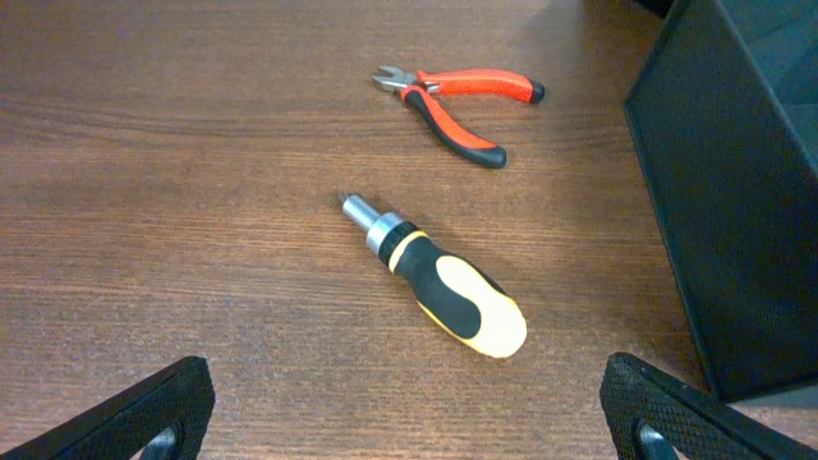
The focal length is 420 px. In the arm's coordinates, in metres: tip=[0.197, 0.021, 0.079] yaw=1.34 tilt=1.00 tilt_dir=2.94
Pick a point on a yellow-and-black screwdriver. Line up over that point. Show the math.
Yellow-and-black screwdriver: at (440, 281)
Where the gripper would land: (415, 425)
Offset right in the picture ~ 0.011 m
Offset up in the picture ~ 0.053 m
Picture right, in the arm's axes = (cos(yaw), sin(yaw)) = (cos(1.34), sin(1.34)) = (0.229, 0.973)
Picture up, in the arm's axes = (-sin(yaw), cos(yaw)) = (-0.973, 0.229)
Move = offset right * picture right + offset up * picture up = 0.011 * (0.229, 0.973) + 0.053 * (-0.973, 0.229) = (-0.049, 0.023) m
Target = tip + move = (0.197, 0.021) + (-0.049, 0.023) = (0.148, 0.044) m
Length of the move = sqrt((-0.049)**2 + 0.023**2) = 0.054 m
Lined up already (within 0.02 m)? 0.054 >= 0.02, so no
